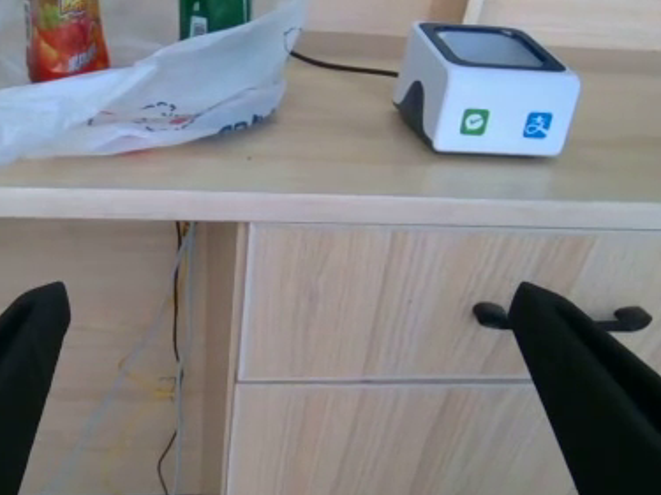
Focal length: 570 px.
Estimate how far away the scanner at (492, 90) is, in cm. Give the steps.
Actual span ≈ 13.1 cm
Edge pixels: (396, 84), (579, 97)
Apparent span = √((579 − 396)² + (97 − 84)²) = 183 px
Distance from the camera = focal length × actual span ÷ apparent span = 570 × 13.1 ÷ 183 = 40.8 cm
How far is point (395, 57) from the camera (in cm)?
56.5
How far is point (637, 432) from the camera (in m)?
0.089
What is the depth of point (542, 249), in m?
0.377
